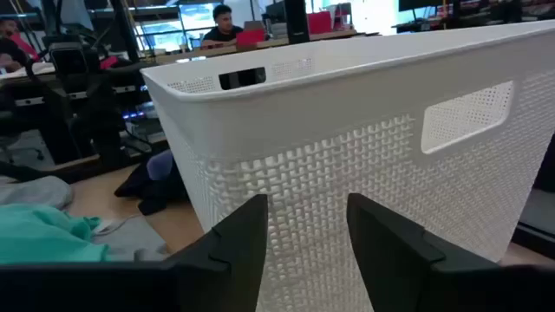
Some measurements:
Is the turquoise garment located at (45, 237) further left than the gripper is? (Y/N) -> Y
To get the turquoise garment straight ahead of the gripper, up or down in its camera view? Reply in plain English. -> Down from the camera's view.
camera to the turquoise garment distance pls
(Unit: inches) Reply in plain English. -> It's 12.1 inches away.
